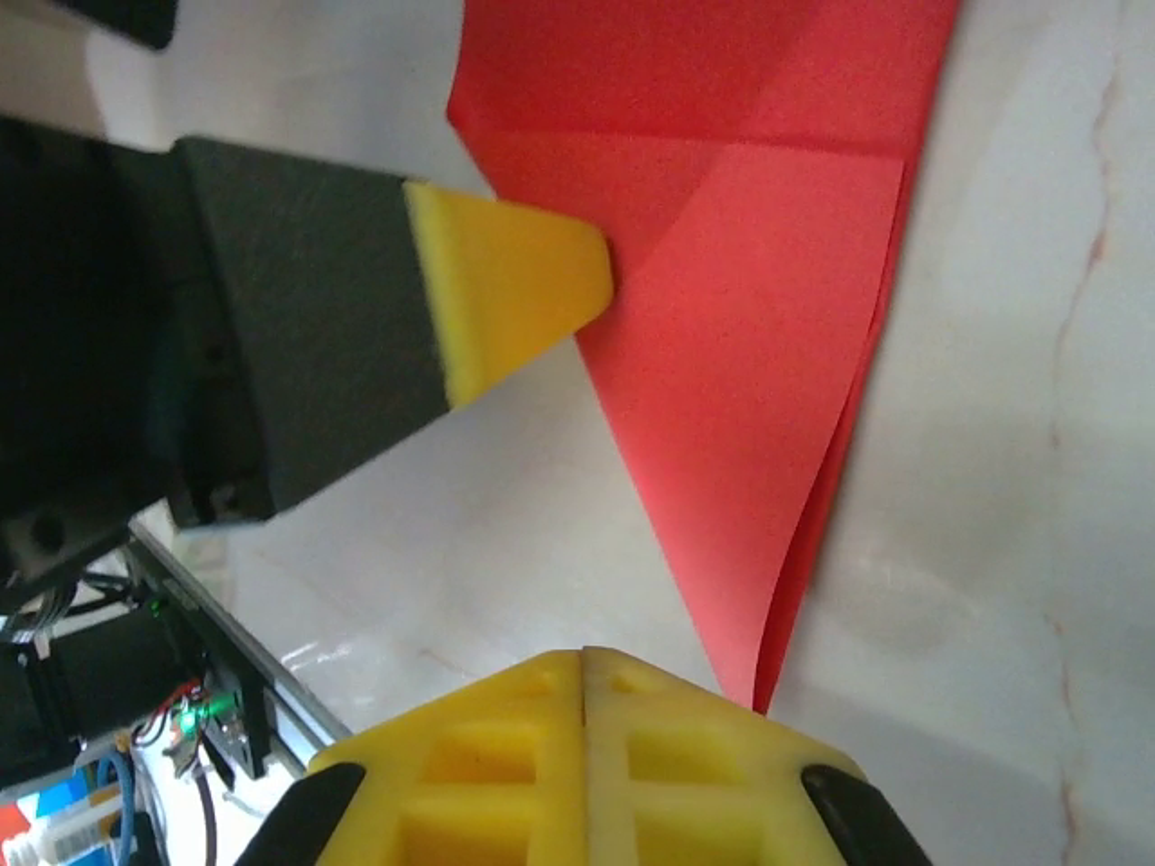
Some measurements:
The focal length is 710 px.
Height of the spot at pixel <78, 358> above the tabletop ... 8 cm
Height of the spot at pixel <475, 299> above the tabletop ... 3 cm
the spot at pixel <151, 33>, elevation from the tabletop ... 5 cm
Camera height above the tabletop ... 10 cm
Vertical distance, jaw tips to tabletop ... 4 cm
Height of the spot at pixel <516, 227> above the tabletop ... 2 cm
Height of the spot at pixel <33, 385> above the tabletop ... 9 cm
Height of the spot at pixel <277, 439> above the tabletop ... 6 cm
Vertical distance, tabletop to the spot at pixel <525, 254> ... 2 cm
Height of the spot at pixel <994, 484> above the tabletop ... 0 cm
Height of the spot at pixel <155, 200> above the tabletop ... 7 cm
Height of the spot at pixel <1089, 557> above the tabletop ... 0 cm
